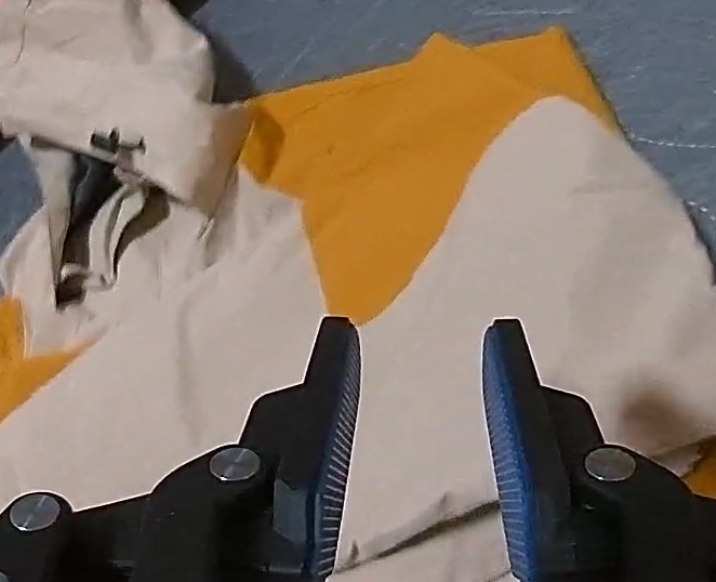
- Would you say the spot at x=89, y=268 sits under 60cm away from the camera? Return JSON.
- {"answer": true}
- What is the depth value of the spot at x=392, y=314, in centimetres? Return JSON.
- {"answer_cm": 30.0}
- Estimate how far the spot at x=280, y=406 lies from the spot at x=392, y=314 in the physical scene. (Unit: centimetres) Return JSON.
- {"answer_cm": 20.2}
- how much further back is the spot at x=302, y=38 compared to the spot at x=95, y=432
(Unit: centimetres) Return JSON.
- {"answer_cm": 9.8}
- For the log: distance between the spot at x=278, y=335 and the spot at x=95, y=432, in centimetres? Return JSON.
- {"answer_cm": 13.5}
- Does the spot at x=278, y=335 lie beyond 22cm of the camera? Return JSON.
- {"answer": true}
